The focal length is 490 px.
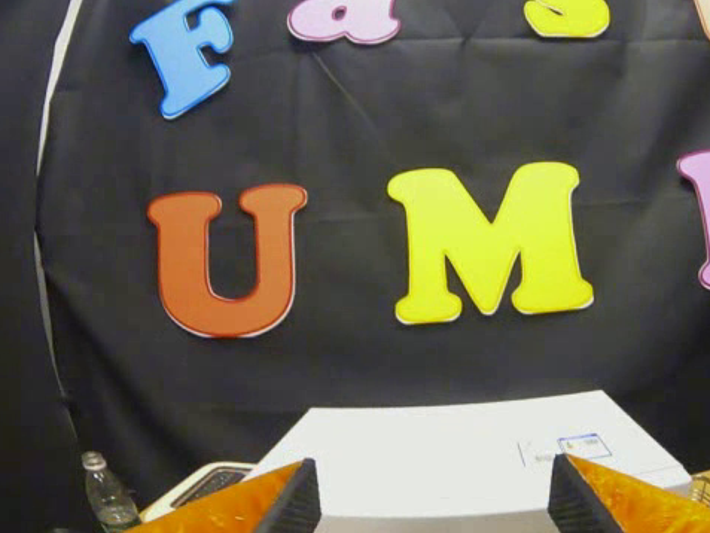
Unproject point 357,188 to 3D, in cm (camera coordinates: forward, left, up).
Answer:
(87.6, -0.3, 16.5)

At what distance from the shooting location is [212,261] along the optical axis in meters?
0.891

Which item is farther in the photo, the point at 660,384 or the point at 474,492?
the point at 660,384

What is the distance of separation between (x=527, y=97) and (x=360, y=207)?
41.1 centimetres

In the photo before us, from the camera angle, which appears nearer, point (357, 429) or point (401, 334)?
point (357, 429)

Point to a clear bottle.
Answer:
(107, 492)

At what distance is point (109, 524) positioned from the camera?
0.486 meters

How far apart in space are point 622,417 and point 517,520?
0.222 m

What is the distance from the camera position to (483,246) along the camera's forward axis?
0.842 m

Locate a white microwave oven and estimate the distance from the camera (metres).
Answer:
(435, 523), 0.330 metres

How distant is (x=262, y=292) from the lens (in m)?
0.878

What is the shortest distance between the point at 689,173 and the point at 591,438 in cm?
64.8

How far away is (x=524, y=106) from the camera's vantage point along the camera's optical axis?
83.3 cm

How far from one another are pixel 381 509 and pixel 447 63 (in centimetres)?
87.2

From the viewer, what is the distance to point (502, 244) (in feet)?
2.745

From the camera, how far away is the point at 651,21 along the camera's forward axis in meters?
0.774

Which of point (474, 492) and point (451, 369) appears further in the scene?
point (451, 369)

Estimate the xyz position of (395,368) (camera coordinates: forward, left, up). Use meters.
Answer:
(0.851, -0.070, -0.212)

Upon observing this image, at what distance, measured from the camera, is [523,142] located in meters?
0.833
